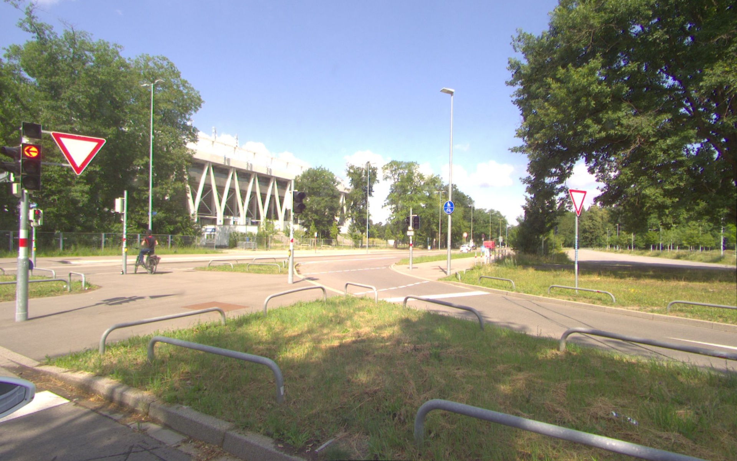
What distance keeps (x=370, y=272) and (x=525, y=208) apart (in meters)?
18.7

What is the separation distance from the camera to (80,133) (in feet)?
24.8

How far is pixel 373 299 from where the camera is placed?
8712mm

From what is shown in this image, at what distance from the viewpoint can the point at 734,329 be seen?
7.19 m

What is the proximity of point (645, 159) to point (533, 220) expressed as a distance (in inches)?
693

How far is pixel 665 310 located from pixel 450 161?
11254 millimetres

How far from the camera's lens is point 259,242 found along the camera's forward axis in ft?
218

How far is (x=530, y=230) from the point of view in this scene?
3175cm

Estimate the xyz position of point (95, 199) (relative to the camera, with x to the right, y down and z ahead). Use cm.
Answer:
(-2944, -389, 4058)

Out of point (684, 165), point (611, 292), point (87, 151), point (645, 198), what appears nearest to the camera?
point (87, 151)

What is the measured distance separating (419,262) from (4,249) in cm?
3299

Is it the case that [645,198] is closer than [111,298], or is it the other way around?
[111,298]

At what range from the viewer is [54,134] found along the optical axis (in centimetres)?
707

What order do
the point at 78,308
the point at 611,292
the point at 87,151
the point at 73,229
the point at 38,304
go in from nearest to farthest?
the point at 87,151, the point at 78,308, the point at 38,304, the point at 611,292, the point at 73,229

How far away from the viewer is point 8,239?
1298 inches

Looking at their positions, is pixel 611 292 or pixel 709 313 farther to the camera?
pixel 611 292

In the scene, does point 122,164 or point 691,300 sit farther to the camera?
point 122,164

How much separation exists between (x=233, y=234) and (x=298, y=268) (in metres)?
48.0

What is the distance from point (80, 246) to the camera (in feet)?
115

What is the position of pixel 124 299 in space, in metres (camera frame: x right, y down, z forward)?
(-5.87, 1.43, 9.03)

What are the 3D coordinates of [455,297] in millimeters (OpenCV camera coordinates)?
(2455, 1660, 10767)

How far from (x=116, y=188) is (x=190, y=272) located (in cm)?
3775

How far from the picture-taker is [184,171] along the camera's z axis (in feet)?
162
